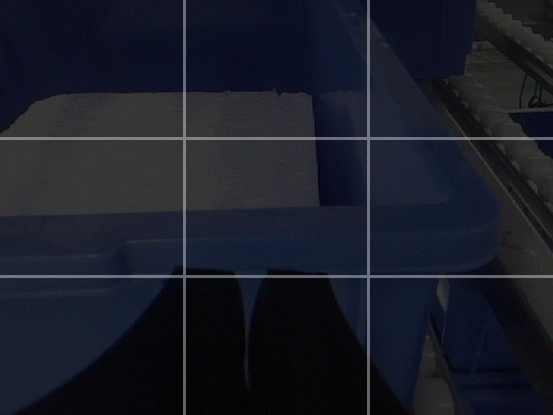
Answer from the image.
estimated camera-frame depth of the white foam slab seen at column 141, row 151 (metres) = 0.41
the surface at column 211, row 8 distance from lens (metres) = 0.57
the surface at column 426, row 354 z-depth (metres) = 0.36
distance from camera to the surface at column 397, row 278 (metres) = 0.19
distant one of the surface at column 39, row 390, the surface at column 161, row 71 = surface at column 161, row 71
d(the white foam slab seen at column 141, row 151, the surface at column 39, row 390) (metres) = 0.22
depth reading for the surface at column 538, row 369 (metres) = 0.33
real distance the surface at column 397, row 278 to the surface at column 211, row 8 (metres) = 0.45
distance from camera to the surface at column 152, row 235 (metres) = 0.16
